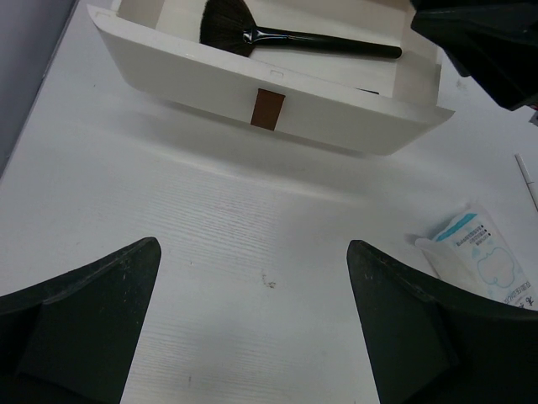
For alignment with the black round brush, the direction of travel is left.
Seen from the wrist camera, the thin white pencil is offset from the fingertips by 34 centimetres to the right.
